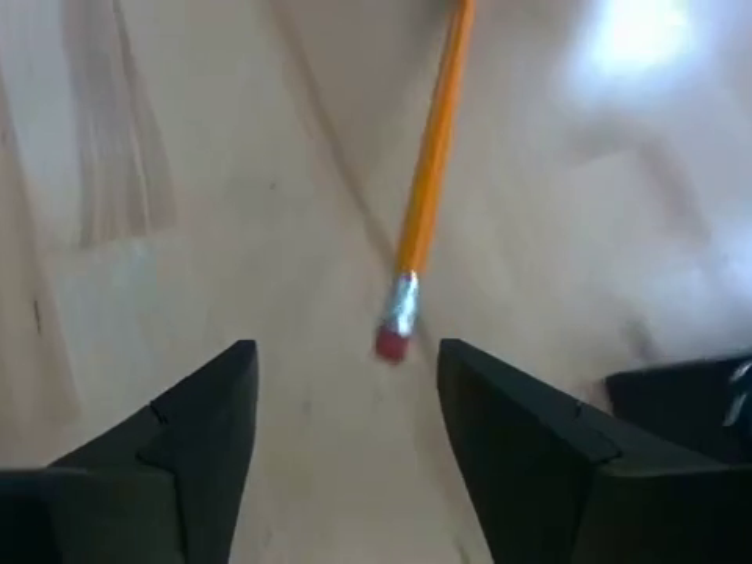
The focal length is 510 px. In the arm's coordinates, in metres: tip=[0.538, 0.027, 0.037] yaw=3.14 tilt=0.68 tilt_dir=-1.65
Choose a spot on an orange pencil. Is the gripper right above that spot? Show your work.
Orange pencil: at (395, 331)
Spot straight below the gripper: (335, 393)
Gap right in the image: about 0.019 m
Gap up in the image: about 0.019 m
Image right, in the arm's axes = (cos(yaw), sin(yaw)) = (cos(3.14), sin(3.14)) = (-1.000, 0.002)
Image up, in the arm's axes = (-sin(yaw), cos(yaw)) = (-0.002, -1.000)
Move = gap right * image right + gap up * image up = 0.019 * (-1.000, 0.002) + 0.019 * (-0.002, -1.000) = (-0.019, -0.019) m
New position = tip + move = (0.538, 0.027) + (-0.019, -0.019) = (0.519, 0.008) m
Length of the move = sqrt((-0.019)^2 + (-0.019)^2) = 0.027 m
Lined up (within 0.02 m)? 0.027 >= 0.02, so no
